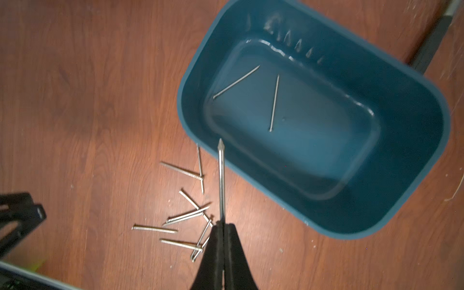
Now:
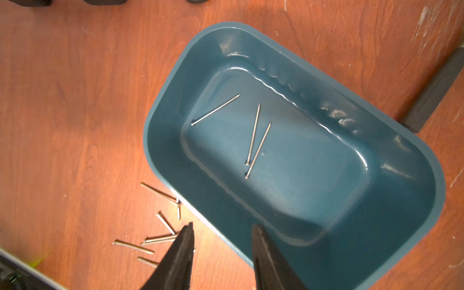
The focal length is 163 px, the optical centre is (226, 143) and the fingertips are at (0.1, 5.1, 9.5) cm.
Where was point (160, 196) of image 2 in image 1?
[182, 172]
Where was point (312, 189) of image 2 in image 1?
[329, 147]
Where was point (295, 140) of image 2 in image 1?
[310, 105]
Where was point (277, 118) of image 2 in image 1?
[295, 87]
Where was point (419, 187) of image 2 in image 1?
[426, 126]
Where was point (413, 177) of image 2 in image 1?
[419, 118]
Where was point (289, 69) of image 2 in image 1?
[313, 33]
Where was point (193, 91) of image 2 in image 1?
[215, 63]
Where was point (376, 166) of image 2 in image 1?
[385, 121]
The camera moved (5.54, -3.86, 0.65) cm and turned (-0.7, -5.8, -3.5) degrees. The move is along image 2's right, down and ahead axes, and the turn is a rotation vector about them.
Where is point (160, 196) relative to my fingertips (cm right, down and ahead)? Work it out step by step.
Same point in image 1: (182, 172)
Lens distortion: small
Corrected for the turn = (182, 172) rotated by (0.7, 5.8, 3.5) degrees = (198, 167)
Parallax in x = 198 - 160 = 38 px
Pixels from centre = 198 - 226 = -28 px
Depth = (focal length * move right - pixels from centre * move ahead) / parallax = (163 * 5.54 - (-28) * 0.65) / 38 = (903.02 - (-18.2)) / 38 = 921.22 / 38 = 24.2 cm
Right of the camera ≈ -9.7 cm
Down from the camera ≈ 7.3 cm
Offset = (right, down, depth) - fingertips = (-9.7, 7.3, 24.2) - (0.1, 5.1, 9.5) = (-9.8, 2.2, 14.7) cm
Would closing now pinch that exact spot? no
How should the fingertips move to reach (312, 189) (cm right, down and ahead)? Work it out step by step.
Same point in image 1: (329, 147)
Lens distortion: small
Corrected for the turn = (329, 147) rotated by (0.7, 5.8, 3.5) degrees = (353, 152)
Parallax in x = 353 - 312 = 41 px
Pixels from centre = 353 - 226 = 127 px
Depth = (focal length * move right - pixels from centre * move ahead) / parallax = (163 * 5.54 - 127 * 0.65) / 41 = (903.02 - 82.55) / 41 = 820.47 / 41 = 20.0 cm
Right of the camera ≈ 10.6 cm
Down from the camera ≈ 5.2 cm
Offset = (right, down, depth) - fingertips = (10.6, 5.2, 20.0) - (0.1, 5.1, 9.5) = (10.5, 0.1, 10.5) cm
Would closing now pinch that exact spot? no
